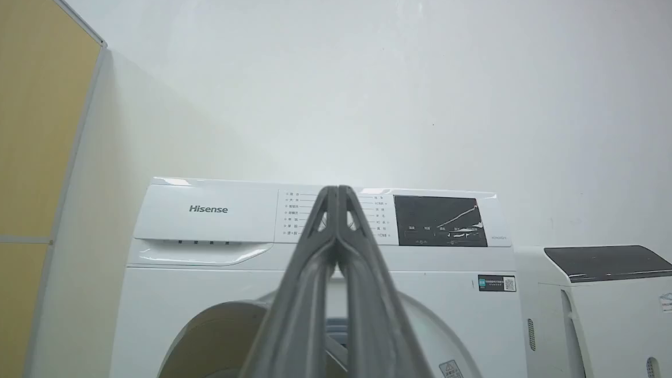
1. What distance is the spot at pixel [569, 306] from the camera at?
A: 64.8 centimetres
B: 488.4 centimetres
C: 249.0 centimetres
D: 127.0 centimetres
A
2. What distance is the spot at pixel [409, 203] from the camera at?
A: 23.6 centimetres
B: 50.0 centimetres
B
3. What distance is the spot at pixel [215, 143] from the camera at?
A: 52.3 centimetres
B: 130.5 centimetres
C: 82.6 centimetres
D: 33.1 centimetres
C
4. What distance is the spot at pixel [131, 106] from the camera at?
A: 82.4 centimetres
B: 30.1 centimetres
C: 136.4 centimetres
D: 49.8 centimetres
A
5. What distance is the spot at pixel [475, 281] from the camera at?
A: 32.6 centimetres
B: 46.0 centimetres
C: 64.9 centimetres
B
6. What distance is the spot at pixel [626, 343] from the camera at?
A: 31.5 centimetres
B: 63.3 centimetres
B
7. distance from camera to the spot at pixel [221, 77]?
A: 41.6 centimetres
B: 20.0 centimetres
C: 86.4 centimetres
C
